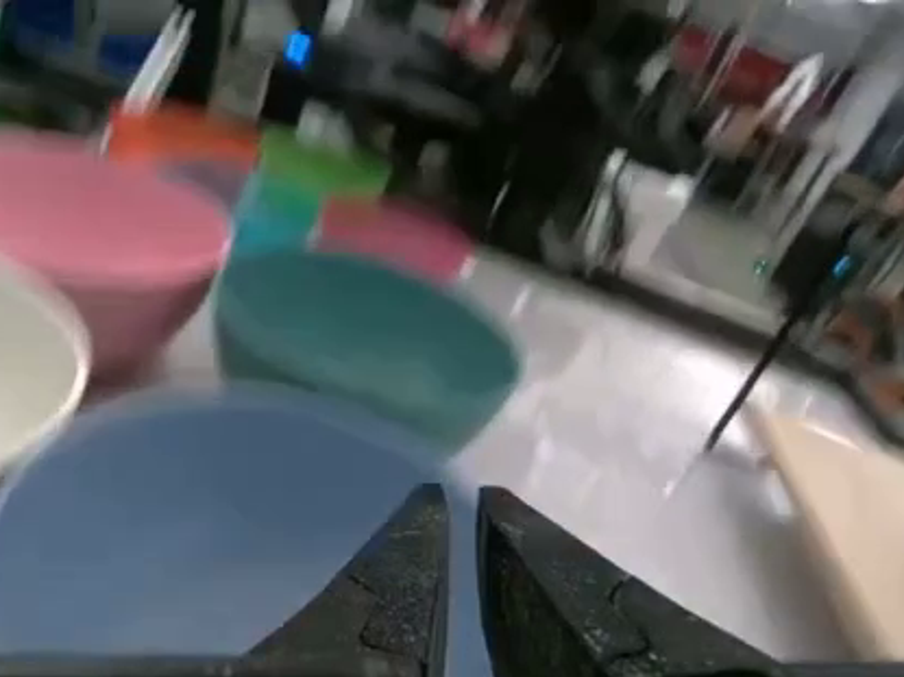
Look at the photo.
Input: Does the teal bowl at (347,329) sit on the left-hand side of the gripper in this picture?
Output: yes
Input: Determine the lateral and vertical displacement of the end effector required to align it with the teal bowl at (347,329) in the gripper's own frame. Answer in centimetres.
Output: left 3.8 centimetres, down 4.8 centimetres
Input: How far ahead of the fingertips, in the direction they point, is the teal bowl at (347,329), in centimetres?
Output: 28.4 centimetres
